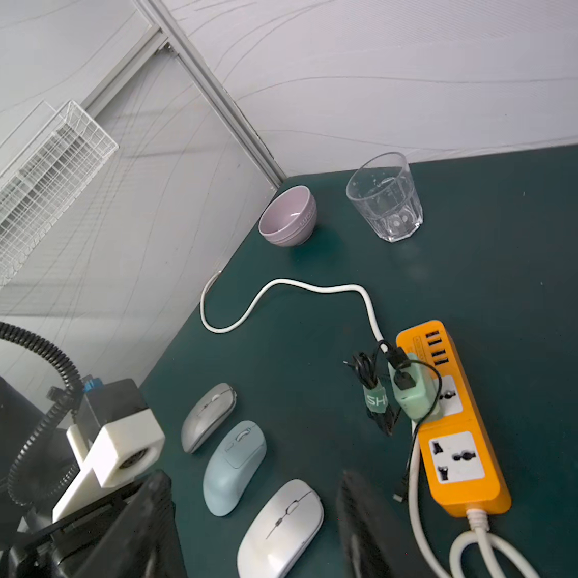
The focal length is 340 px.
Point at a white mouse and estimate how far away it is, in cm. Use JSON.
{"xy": [286, 524], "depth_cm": 34.8}
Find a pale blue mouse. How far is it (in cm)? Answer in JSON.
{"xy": [235, 461], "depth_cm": 42.0}
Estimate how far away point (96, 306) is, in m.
0.71
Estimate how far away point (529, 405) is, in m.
0.29
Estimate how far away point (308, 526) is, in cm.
34.0
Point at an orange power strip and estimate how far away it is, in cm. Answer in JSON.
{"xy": [466, 480], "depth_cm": 26.6}
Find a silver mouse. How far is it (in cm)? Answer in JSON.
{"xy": [211, 410], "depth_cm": 51.5}
